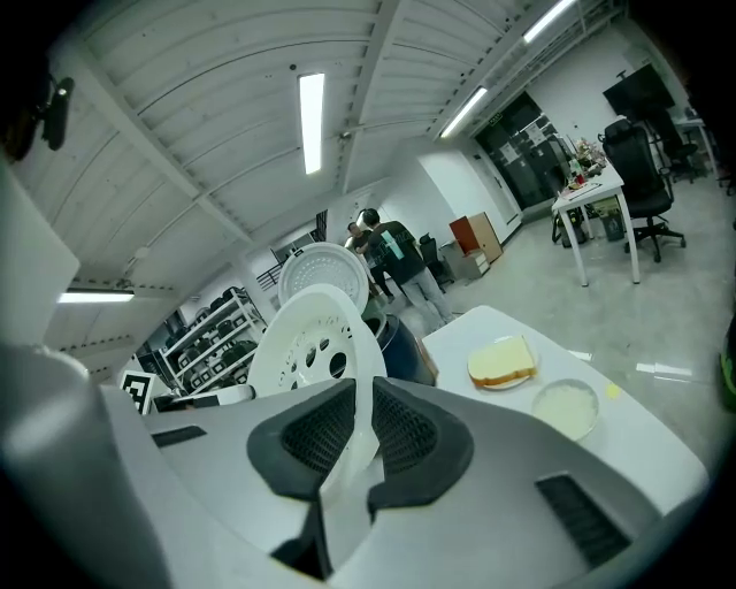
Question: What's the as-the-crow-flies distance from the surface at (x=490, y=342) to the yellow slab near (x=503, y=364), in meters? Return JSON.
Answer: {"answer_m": 0.130}

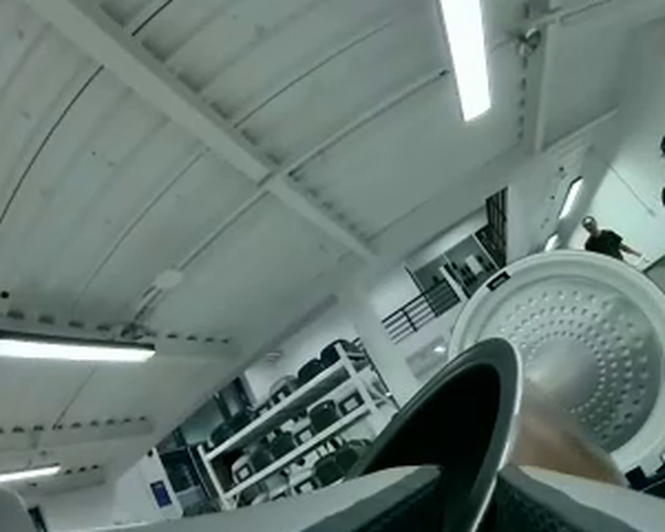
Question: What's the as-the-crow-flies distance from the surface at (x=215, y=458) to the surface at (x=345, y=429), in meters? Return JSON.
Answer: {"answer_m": 1.611}

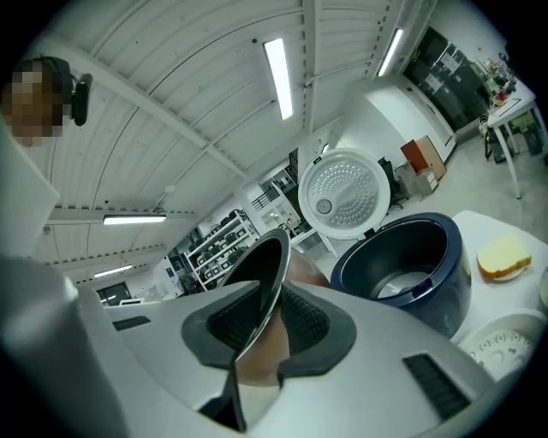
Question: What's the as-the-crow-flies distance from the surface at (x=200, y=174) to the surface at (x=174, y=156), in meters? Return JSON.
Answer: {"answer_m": 0.752}

